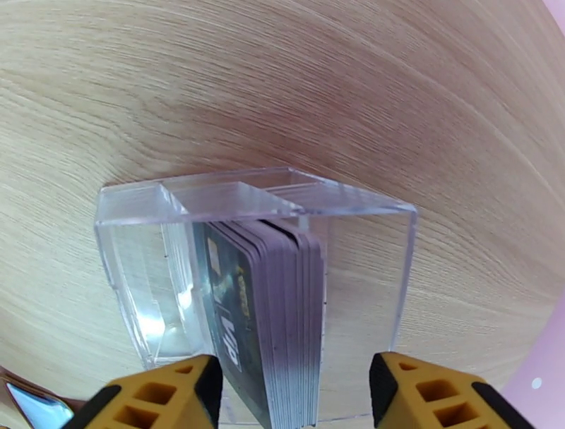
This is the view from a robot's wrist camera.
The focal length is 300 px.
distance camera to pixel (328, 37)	0.119 m
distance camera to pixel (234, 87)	0.118 m
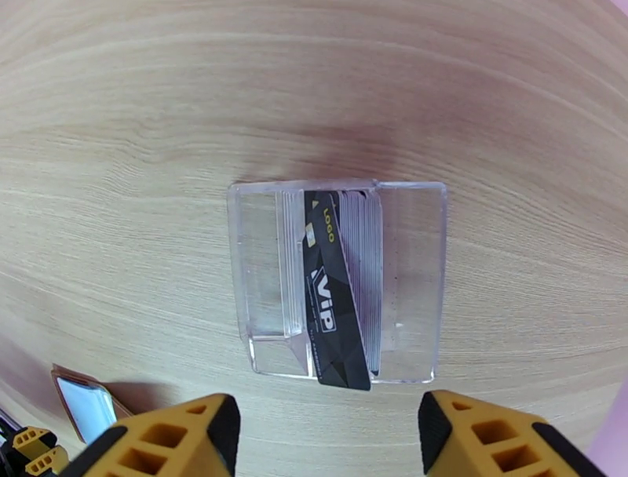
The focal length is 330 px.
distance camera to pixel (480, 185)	0.204 m
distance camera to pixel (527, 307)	0.221 m
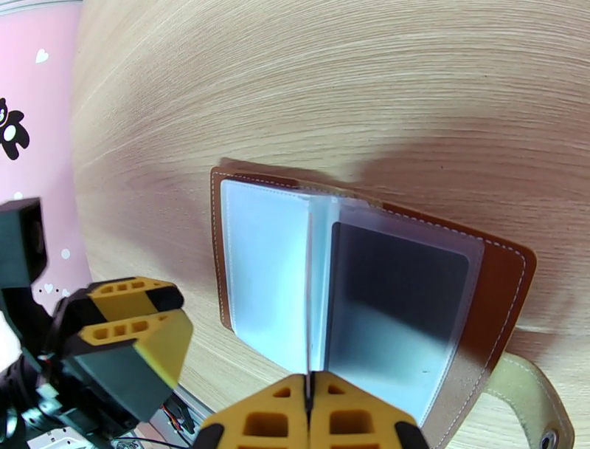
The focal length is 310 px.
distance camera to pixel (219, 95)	0.155 m
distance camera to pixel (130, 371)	0.123 m
